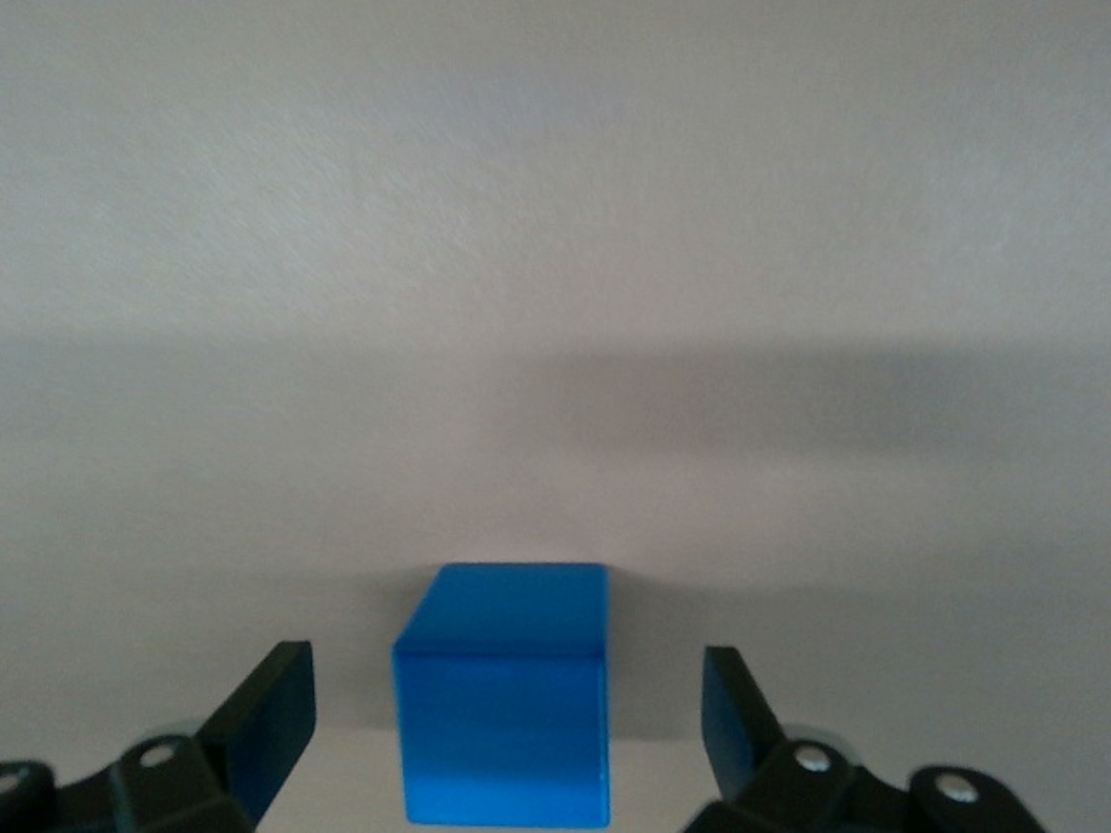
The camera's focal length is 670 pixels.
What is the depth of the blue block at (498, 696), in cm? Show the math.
True size ≈ 4.7 cm
Endpoints: (396, 697), (608, 696)
Size in pixels = √((608 - 396)² + (697 - 696)²) = 212 px
Distance = focal length × true size / size in pixels = 670 × 4.7 / 212 = 14.9 cm
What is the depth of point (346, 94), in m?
0.175
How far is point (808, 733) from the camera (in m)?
0.200
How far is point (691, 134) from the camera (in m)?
0.172
